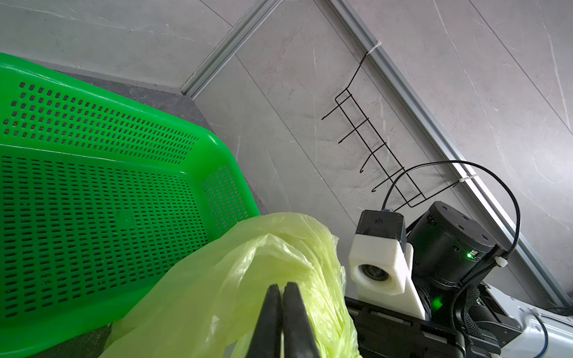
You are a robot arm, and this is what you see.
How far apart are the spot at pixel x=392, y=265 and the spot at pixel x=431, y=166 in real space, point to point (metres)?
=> about 0.565m
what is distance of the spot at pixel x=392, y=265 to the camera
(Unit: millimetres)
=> about 142mm
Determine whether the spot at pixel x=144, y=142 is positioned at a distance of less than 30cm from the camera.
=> no
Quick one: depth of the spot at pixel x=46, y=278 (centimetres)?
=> about 24.0cm
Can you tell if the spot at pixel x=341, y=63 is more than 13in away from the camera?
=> yes
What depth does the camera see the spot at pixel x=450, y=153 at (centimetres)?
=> about 57.4cm
